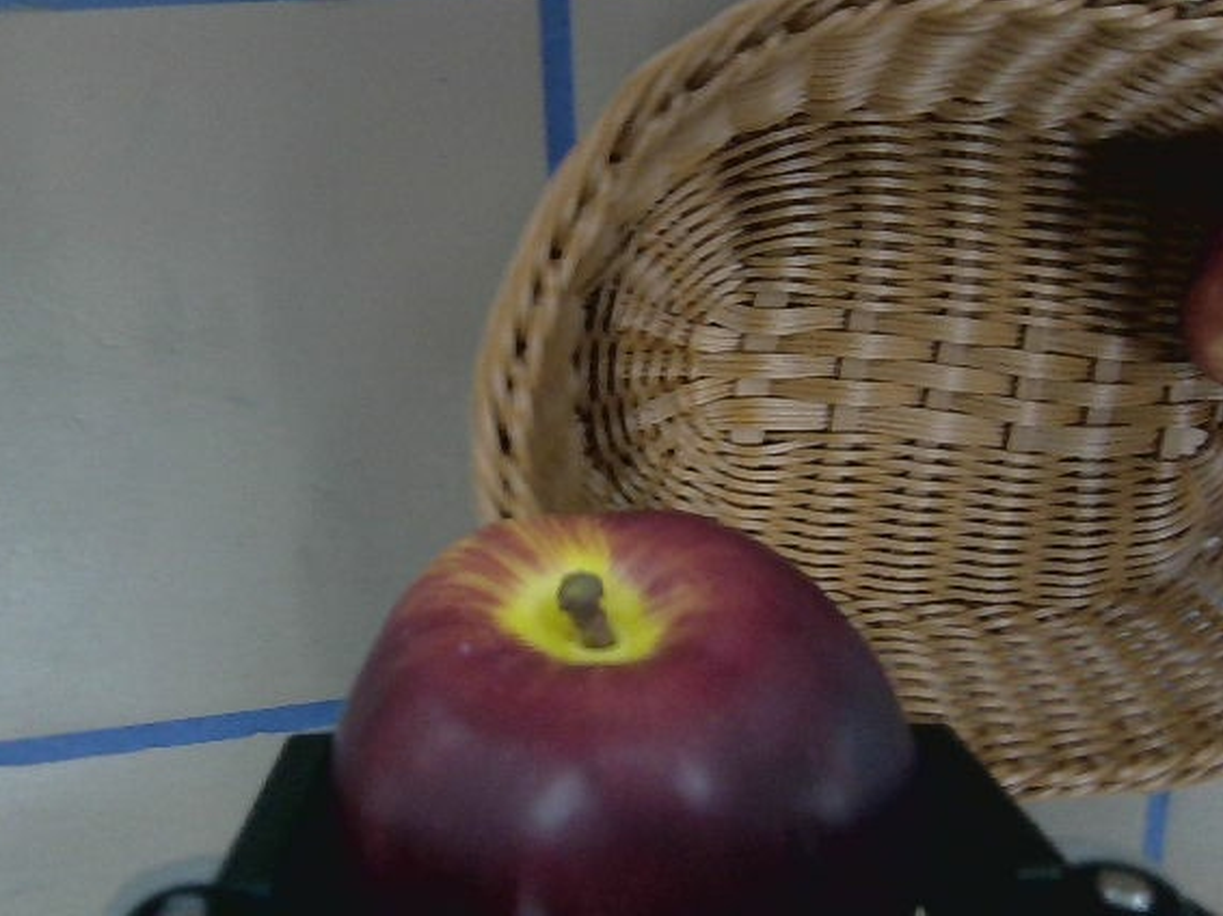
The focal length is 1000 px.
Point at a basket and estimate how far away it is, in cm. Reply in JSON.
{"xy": [839, 299], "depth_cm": 33.1}
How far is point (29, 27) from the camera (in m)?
0.281
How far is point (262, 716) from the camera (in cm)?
34.0
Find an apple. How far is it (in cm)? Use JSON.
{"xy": [612, 711], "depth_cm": 12.1}
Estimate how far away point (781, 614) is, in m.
0.136
